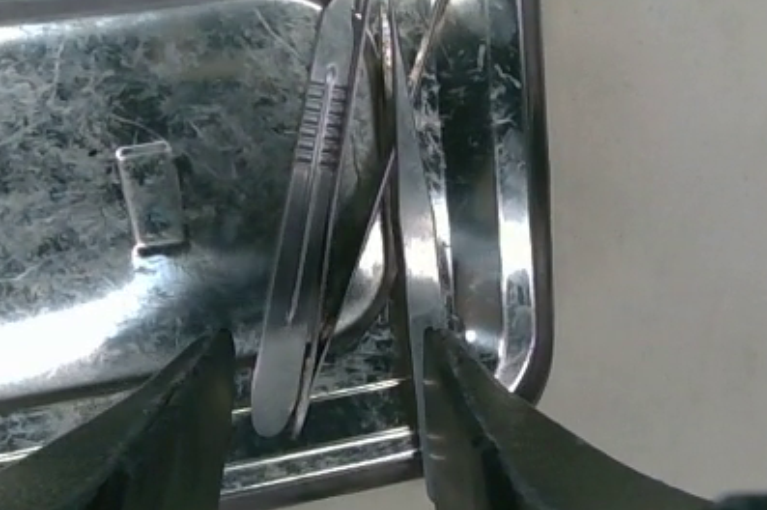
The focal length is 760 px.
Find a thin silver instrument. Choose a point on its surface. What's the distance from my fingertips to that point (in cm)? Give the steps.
Where the fingertips would meet: at (330, 337), depth ≈ 14.8 cm
Thin silver instrument: at (292, 308), depth ≈ 18.7 cm
Forward = object depth - fingertip depth = 18.7 - 14.8 = 3.9 cm
Right of the fingertips ≈ -1.1 cm
Down from the fingertips ≈ -0.1 cm
Total distance = sqrt(forward^2 + right^2 + down^2) = sqrt(3.9^2 + (-1.1)^2 + (-0.1)^2) = 4.1 cm
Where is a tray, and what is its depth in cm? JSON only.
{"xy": [26, 24], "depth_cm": 16.0}
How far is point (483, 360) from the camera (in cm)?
19.9
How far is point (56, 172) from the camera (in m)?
0.169
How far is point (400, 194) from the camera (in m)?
0.184
